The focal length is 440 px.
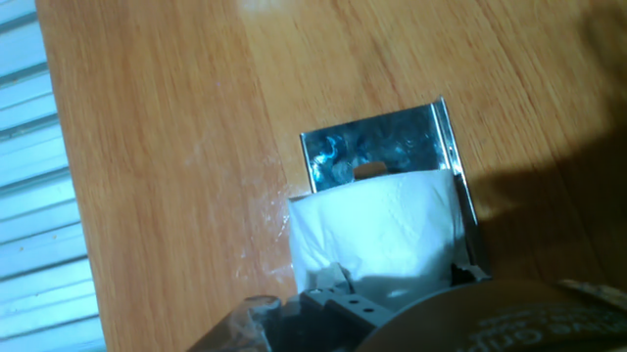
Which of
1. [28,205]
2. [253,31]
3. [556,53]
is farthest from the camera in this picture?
[28,205]

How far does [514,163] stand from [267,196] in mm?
171

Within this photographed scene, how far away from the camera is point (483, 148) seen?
30.1 centimetres

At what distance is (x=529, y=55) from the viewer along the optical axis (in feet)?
0.985

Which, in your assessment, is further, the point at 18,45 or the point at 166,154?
the point at 18,45

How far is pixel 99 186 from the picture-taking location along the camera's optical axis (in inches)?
13.54

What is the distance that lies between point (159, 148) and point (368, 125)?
159 millimetres

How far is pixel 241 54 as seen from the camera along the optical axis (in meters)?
0.333

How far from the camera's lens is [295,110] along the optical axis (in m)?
0.323

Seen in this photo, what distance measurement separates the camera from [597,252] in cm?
28.5

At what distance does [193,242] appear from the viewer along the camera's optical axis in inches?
12.93

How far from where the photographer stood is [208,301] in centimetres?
32.3

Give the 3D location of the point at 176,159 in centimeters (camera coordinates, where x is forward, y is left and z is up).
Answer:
(33.5, 10.8, 1.4)

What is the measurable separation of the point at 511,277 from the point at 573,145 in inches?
3.77

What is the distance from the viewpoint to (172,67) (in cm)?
34.1

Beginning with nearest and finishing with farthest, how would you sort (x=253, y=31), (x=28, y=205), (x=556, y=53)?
1. (x=556, y=53)
2. (x=253, y=31)
3. (x=28, y=205)

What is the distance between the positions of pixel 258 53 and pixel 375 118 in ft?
0.333

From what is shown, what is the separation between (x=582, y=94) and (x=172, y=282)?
0.313m

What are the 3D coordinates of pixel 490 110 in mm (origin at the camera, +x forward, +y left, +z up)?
(302, -116, 46)

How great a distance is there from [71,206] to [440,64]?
0.299 metres

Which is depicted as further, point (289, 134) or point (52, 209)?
point (52, 209)

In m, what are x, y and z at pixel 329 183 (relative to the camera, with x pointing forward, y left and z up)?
(0.312, -0.007, -0.003)

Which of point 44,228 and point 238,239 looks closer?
point 238,239
